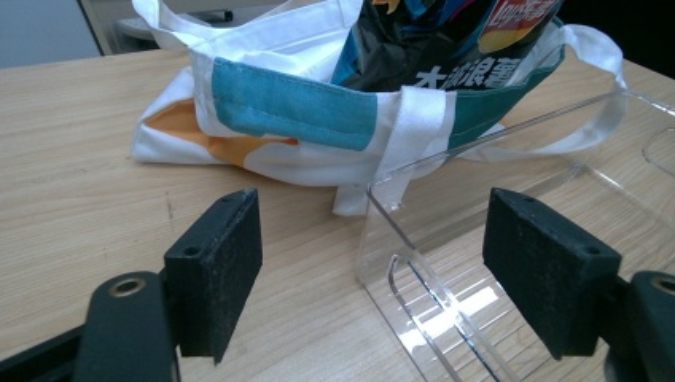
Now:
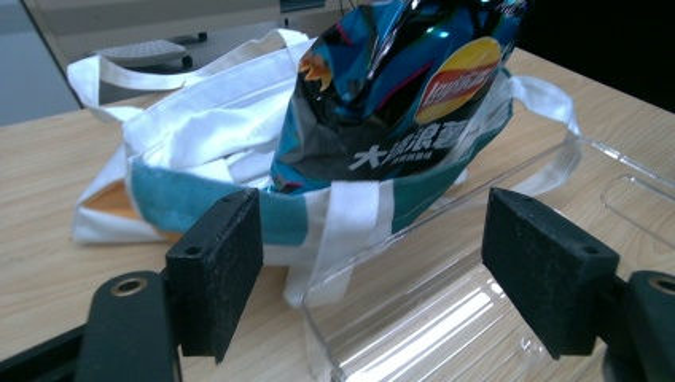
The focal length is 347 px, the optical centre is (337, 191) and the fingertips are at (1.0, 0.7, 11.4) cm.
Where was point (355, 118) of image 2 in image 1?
[425, 32]
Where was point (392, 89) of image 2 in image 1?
[465, 2]
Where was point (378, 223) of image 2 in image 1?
[439, 132]
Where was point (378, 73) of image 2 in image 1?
out of view
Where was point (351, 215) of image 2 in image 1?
[421, 113]
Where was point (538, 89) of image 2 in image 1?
[590, 38]
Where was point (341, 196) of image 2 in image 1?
[412, 96]
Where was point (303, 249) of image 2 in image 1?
[362, 156]
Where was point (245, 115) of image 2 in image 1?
[293, 61]
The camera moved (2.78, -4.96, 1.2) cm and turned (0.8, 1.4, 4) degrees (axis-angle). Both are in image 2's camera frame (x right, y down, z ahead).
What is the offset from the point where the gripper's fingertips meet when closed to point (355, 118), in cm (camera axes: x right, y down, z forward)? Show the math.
Match in image 1: (425, 32)
Lens distortion: small
Without the rotation = (425, 32) rotated by (-0.8, -1.4, -4) degrees = (405, 33)
Parallax in y = 33 - 118 = -85 px
Pixels from centre = 33 - 191 = -158 px
Depth = (focal length · move down - pixels from centre · move ahead) / parallax = (347 · (-4.96) - (-158) · 1.2) / (-85) = (-1721.12 - (-189.6)) / (-85) = -1531.52 / (-85) = 18.0 cm
Right of the camera = (x - centre x) · depth / focal length = (355 - 337) · 18.0 / 347 = 0.9 cm
Down from the camera = (y - centre y) · depth / focal length = (118 - 191) · 18.0 / 347 = -3.8 cm
From the fingertips = (right, down, depth) - fingertips = (0.9, -3.8, 18.0) - (1.0, 0.7, 11.4) = (-0.1, -4.5, 6.6) cm
Between the fingers? no
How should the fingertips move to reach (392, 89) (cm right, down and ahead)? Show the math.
Match in image 1: (465, 2)
Lens distortion: small
Without the rotation = (465, 2) rotated by (-0.8, -1.4, -4) degrees = (441, 2)
Parallax in y = 2 - 89 = -87 px
Pixels from centre = 2 - 191 = -189 px
Depth = (focal length · move down - pixels from centre · move ahead) / parallax = (347 · (-4.96) - (-189) · 1.2) / (-87) = (-1721.12 - (-226.8)) / (-87) = -1494.32 / (-87) = 17.2 cm
Right of the camera = (x - centre x) · depth / focal length = (392 - 337) · 17.2 / 347 = 2.7 cm
Down from the camera = (y - centre y) · depth / focal length = (89 - 191) · 17.2 / 347 = -5.1 cm
From the fingertips = (right, down, depth) - fingertips = (2.7, -5.1, 17.2) - (1.0, 0.7, 11.4) = (1.7, -5.8, 5.8) cm
Between the fingers? no
